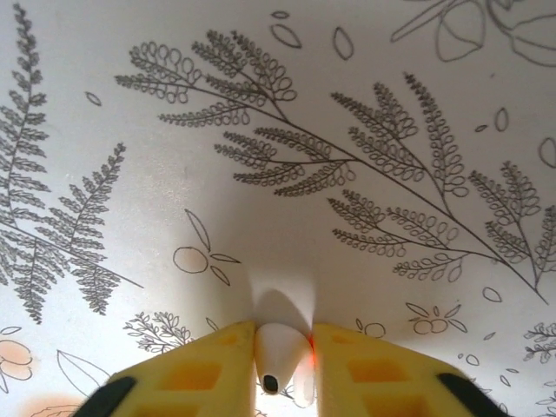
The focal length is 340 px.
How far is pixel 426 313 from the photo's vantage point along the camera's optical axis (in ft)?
0.29

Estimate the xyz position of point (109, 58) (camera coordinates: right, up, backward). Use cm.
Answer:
(-3.2, 2.8, -6.3)

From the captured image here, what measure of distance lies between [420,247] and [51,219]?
0.09m

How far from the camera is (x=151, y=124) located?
6.8cm

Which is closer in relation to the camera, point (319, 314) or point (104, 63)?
point (104, 63)

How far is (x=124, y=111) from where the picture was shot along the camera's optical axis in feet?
0.22

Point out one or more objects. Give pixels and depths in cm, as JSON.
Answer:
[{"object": "small white earbud", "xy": [273, 352], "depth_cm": 8.6}]

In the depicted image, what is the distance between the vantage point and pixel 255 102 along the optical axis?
0.07 meters

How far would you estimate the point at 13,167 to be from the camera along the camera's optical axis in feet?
0.24

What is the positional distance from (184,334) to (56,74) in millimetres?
70

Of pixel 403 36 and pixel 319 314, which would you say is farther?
pixel 319 314

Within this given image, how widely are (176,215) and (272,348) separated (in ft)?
0.14

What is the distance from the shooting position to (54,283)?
8.8cm

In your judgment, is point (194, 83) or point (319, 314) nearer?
point (194, 83)

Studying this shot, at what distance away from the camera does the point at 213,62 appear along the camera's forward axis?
63 millimetres

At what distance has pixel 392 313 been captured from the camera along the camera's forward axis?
0.09m

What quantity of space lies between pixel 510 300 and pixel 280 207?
6.4 centimetres

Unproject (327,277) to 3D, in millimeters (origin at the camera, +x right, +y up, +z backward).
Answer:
(11, -17, -84)
